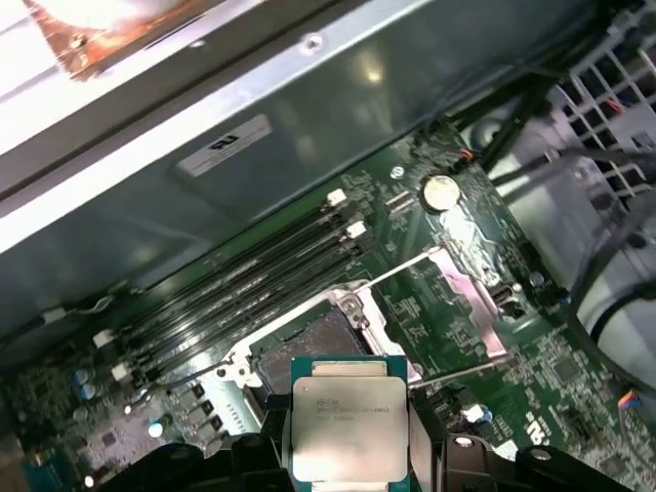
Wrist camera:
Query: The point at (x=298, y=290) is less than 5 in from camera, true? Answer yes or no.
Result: no
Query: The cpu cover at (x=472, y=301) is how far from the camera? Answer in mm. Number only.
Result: 231
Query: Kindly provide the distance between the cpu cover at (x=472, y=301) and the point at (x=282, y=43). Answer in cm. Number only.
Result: 18.6
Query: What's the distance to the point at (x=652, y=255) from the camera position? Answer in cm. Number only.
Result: 24.3
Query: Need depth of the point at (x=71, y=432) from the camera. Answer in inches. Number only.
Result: 9.0
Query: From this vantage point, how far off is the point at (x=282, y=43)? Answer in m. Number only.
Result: 0.089
